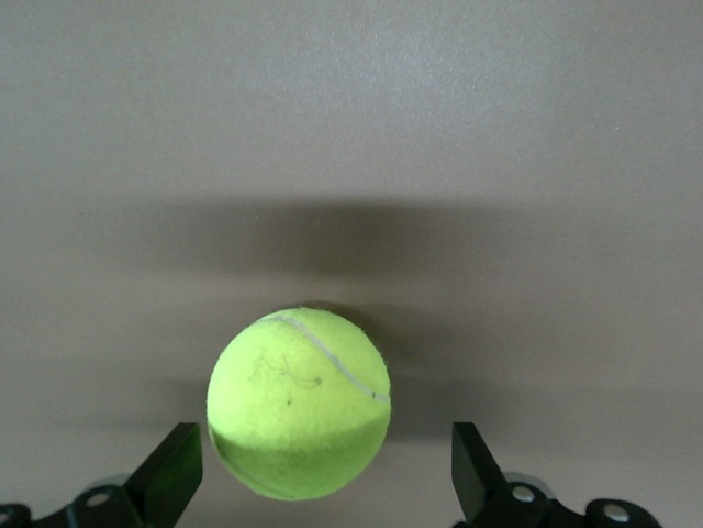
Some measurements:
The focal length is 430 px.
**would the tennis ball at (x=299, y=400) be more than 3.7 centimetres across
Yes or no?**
Yes.

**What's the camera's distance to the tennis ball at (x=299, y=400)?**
0.129 metres.

